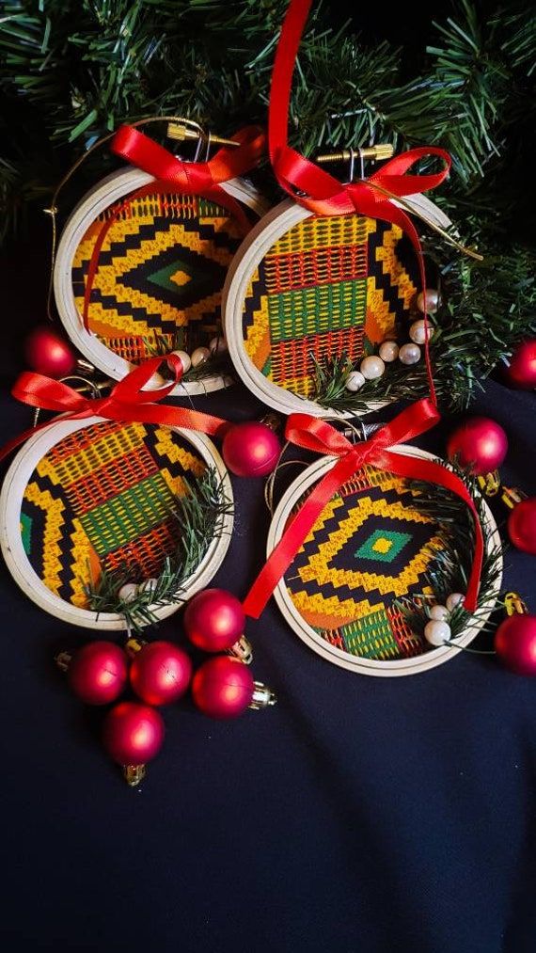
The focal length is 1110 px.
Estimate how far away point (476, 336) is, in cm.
49.2
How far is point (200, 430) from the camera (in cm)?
51.3
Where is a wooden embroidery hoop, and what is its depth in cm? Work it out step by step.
Position in the image: (347, 657)
Opposite edges: (278, 504), (448, 660)
Size in the image = sqrt((448 - 278)^2 + (660 - 504)^2) = 231 px
Real size ≈ 10.8 cm
Depth = focal length * real size / size in the image = 1110 * 10.8 / 231 = 51.9 cm
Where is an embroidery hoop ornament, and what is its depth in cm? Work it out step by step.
Position in the image: (78, 230)
Opposite edges: (99, 370), (154, 119)
Size in the image = sqrt((154 - 99)^2 + (370 - 119)^2) = 257 px
Real size ≈ 10.9 cm
Depth = focal length * real size / size in the image = 1110 * 10.9 / 257 = 47.1 cm
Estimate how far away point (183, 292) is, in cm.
49.2
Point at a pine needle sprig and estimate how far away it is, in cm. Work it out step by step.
Position in the image: (176, 565)
Opposite edges: (121, 614), (224, 487)
Size in the image = sqrt((224 - 121)^2 + (614 - 487)^2) = 164 px
Real size ≈ 7.5 cm
Depth = focal length * real size / size in the image = 1110 * 7.5 / 164 = 50.8 cm
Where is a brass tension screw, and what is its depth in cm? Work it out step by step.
Position in the image: (196, 135)
Opposite edges: (167, 130), (238, 144)
Size in the image = sqrt((238 - 167)^2 + (144 - 130)^2) = 72 px
Real size ≈ 2.8 cm
Depth = focal length * real size / size in the image = 1110 * 2.8 / 72 = 43.2 cm
